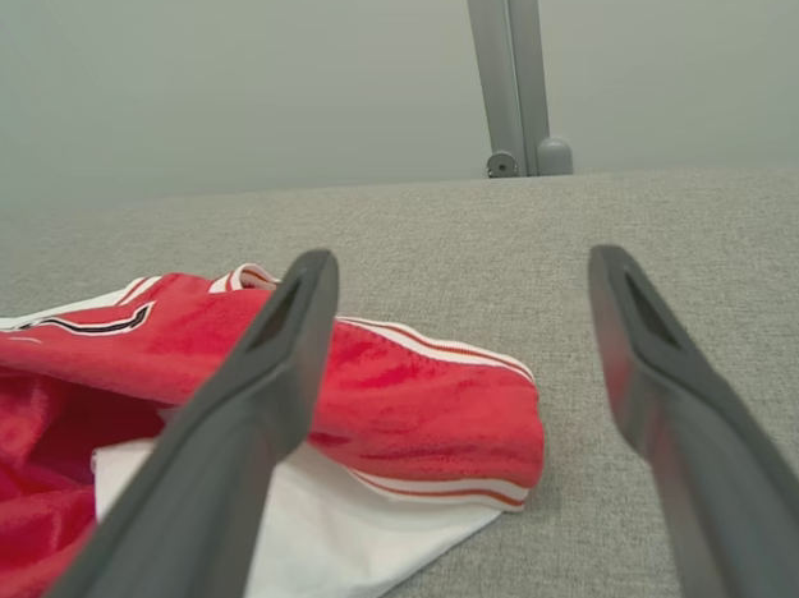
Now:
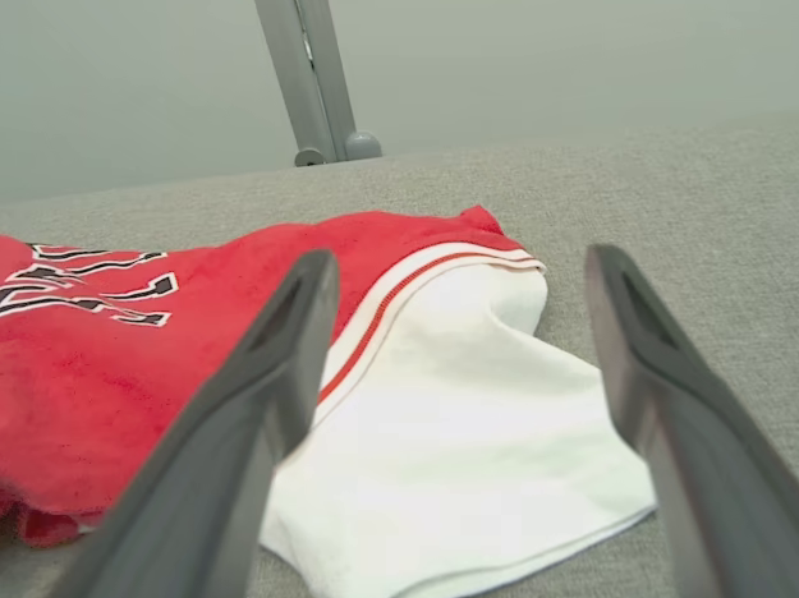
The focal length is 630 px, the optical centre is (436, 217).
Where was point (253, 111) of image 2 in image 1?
[453, 114]
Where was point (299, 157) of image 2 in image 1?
[492, 160]
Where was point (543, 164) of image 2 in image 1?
[798, 198]
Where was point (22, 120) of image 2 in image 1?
[246, 111]
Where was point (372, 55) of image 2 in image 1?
[576, 63]
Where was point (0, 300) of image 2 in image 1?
hidden
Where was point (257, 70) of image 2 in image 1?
[461, 75]
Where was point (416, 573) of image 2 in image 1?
out of view
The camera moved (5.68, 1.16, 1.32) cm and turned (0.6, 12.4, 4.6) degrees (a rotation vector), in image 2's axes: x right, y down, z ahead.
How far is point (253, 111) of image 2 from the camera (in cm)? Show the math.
In image 1: (453, 114)
Lens distortion: small
Corrected for the turn = (453, 114) rotated by (-0.6, -12.4, -4.6) degrees = (307, 123)
Parallax in x = 307 − 253 = 54 px
Pixels from centre = 307 − 436 = -129 px
Depth = (focal length × move right − pixels from centre × move ahead) ÷ parallax = (630 × 5.68 − (-129) × 1.32) ÷ 54 = (3578.4 − (-170.28)) ÷ 54 = 3748.68 ÷ 54 = 69.4 cm
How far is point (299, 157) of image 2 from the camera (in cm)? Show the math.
In image 1: (492, 160)
Lens distortion: small
Corrected for the turn = (492, 160) rotated by (-0.6, -12.4, -4.6) degrees = (351, 168)
Parallax in x = 351 − 299 = 52 px
Pixels from centre = 351 − 436 = -85 px
Depth = (focal length × move right − pixels from centre × move ahead) ÷ parallax = (630 × 5.68 − (-85) × 1.32) ÷ 52 = (3578.4 − (-112.2)) ÷ 52 = 3690.6 ÷ 52 = 71.0 cm
